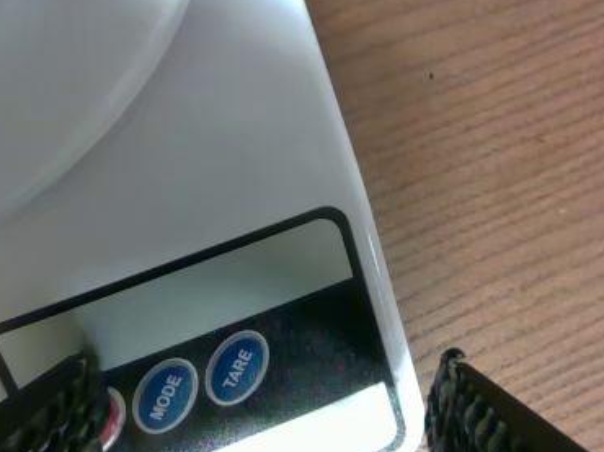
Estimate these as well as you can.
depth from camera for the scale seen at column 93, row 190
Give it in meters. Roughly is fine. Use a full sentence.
The camera sees the scale seen at column 93, row 190 at a depth of 0.09 m.
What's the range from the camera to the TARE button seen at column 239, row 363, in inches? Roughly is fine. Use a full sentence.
In camera coordinates, the TARE button seen at column 239, row 363 has a depth of 4 in.
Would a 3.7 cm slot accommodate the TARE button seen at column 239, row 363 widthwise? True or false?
true
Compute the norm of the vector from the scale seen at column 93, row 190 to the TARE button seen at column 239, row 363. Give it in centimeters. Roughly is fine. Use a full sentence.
The TARE button seen at column 239, row 363 lies at a distance from the scale seen at column 93, row 190 of about 4 cm.
